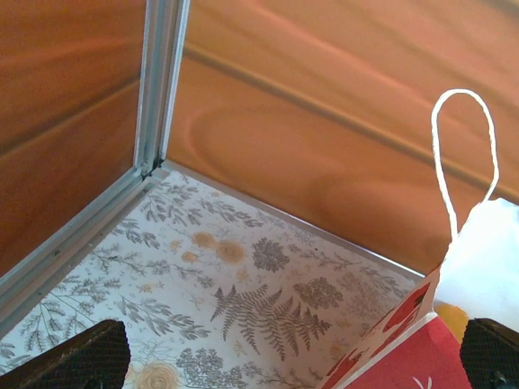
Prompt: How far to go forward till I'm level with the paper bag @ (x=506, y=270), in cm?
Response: 19.9 cm

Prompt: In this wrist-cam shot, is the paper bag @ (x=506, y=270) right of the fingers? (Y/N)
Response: Y

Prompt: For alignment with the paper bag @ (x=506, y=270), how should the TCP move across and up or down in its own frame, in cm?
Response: right by 20.0 cm; down by 11.8 cm

